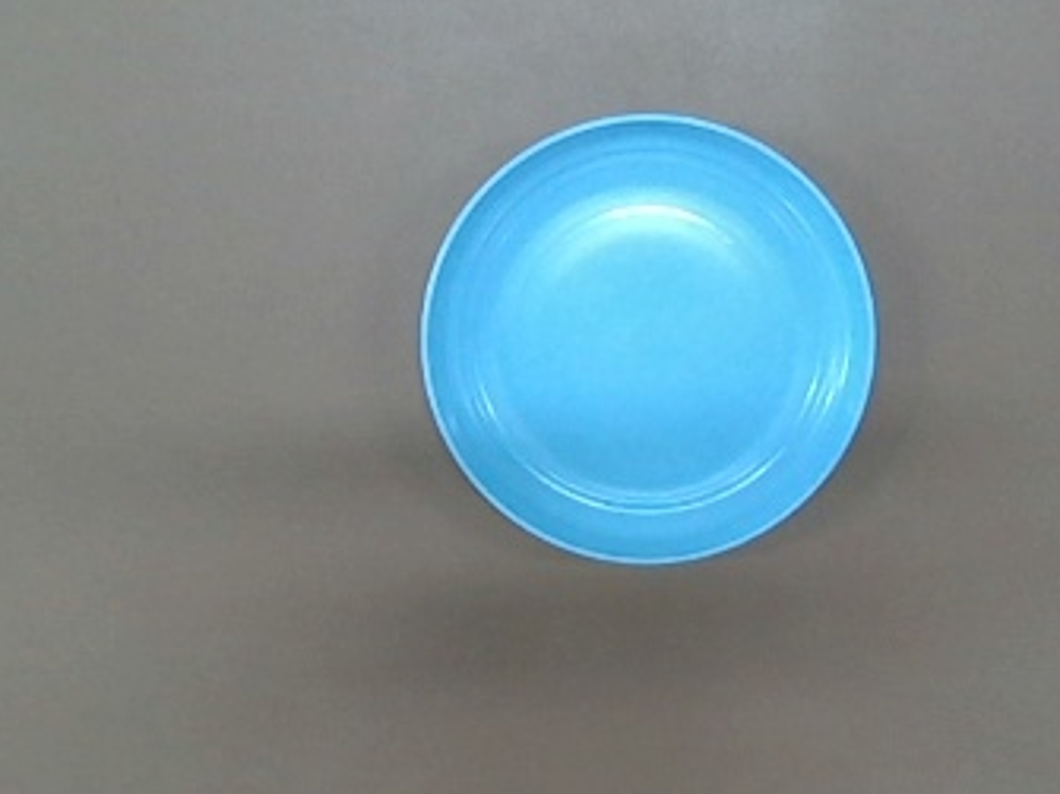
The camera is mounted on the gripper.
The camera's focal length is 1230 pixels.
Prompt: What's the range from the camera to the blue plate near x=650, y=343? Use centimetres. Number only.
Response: 55.0

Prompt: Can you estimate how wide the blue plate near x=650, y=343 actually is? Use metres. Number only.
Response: 0.197

